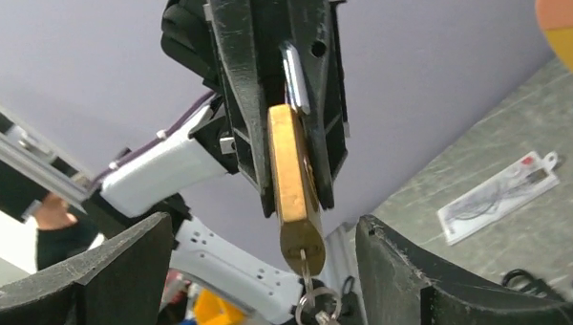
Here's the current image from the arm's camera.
camera depth of the spot at pixel (282, 311): 22.5 in
the spot at pixel (388, 260) camera range: 3.9 in
range delta the spot at pixel (547, 10) minus the spot at pixel (307, 86): 11.0 in
the spot at pixel (218, 41) depth value: 8.5 in
the spot at pixel (365, 200) depth value: 34.6 in
